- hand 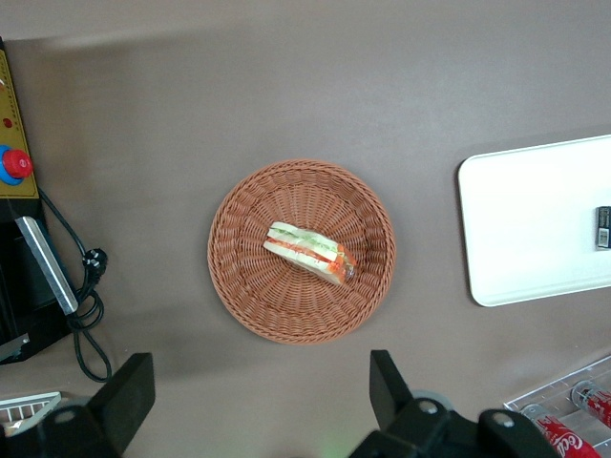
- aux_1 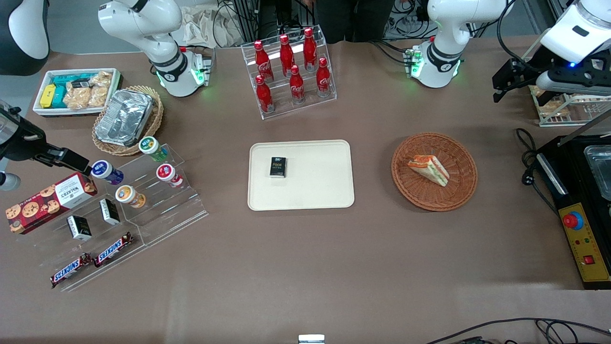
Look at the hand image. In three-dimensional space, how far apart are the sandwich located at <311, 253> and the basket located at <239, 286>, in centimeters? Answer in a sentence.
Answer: I'd say 16.0 centimeters.
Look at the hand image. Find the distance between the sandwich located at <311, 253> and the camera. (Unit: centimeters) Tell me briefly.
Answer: 52.0 centimeters, roughly.
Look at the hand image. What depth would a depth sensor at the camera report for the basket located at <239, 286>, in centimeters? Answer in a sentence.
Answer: It's roughly 60.9 centimeters from the lens.
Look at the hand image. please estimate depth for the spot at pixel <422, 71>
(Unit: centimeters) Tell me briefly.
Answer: Depth: 61.3 centimeters.
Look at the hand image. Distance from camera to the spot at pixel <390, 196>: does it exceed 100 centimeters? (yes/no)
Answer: no
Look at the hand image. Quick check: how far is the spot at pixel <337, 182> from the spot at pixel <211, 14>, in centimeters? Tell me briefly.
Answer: Approximately 33.8 centimeters.
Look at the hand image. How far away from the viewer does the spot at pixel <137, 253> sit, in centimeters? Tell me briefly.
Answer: Somewhere near 62.3 centimeters.
